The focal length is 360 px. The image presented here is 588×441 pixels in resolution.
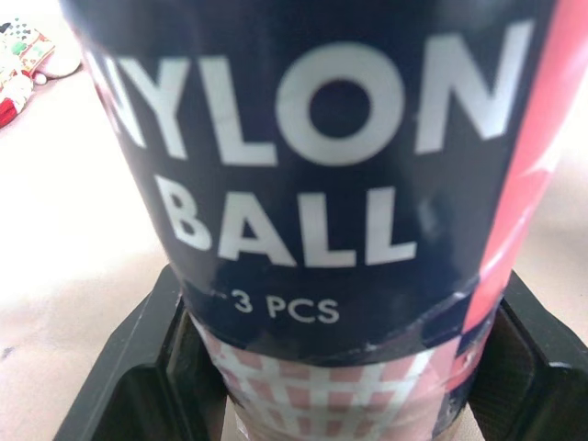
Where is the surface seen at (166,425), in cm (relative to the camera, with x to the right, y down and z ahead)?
(-2.1, 3.3, 5.8)

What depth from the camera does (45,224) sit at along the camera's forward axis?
15.9 cm

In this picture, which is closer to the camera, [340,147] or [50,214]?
[340,147]

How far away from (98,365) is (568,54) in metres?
0.07

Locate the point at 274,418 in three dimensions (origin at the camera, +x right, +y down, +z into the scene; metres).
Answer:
(-0.004, 0.034, 0.062)

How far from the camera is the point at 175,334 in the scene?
61 millimetres

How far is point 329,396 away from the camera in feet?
0.18

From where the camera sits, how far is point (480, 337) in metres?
0.06

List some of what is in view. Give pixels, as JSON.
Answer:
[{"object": "tube", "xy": [322, 184]}]

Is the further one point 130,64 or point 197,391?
point 197,391

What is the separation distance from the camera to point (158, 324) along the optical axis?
0.199 feet

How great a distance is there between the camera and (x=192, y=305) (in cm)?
5.6

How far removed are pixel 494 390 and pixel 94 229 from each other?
0.500ft

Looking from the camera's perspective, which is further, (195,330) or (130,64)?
(195,330)

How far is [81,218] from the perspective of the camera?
0.526ft

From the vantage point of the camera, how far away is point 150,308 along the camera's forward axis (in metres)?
0.06

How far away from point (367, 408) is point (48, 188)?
0.19 meters

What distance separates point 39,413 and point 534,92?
0.413 ft
